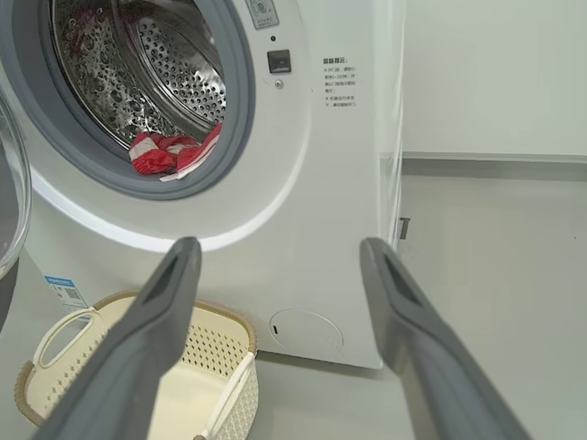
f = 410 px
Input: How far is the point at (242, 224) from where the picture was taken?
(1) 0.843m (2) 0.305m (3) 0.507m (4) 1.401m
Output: 3
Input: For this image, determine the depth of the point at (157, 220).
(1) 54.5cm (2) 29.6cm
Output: 1
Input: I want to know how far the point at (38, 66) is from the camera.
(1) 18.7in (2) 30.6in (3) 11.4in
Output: 1
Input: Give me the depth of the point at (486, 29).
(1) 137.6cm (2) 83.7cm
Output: 2
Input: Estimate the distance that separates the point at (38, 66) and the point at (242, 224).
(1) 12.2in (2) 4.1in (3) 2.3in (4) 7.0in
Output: 1
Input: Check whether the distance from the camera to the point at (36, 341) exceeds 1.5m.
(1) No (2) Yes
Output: 1
